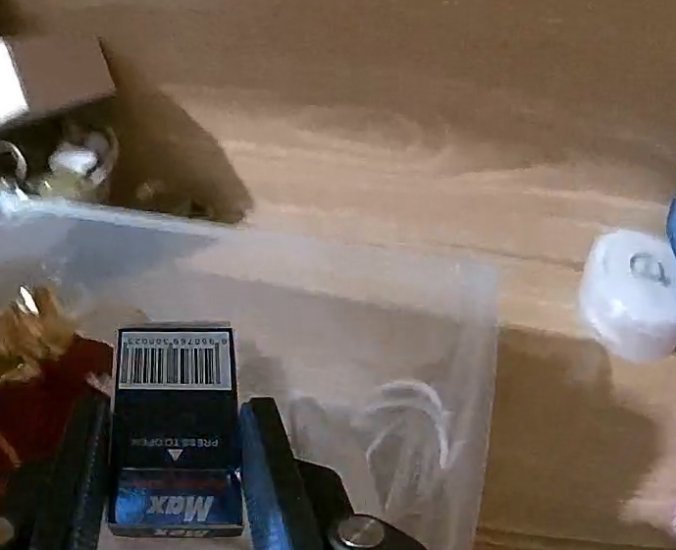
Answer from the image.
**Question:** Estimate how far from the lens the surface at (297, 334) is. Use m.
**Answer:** 0.231 m.

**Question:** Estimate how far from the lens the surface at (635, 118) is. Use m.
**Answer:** 0.259 m.

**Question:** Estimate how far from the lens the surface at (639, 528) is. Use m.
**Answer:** 0.206 m.

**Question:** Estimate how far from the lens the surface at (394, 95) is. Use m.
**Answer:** 0.280 m.

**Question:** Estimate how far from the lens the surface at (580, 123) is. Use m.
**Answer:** 0.268 m.

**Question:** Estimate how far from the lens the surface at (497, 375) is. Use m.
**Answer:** 0.263 m.

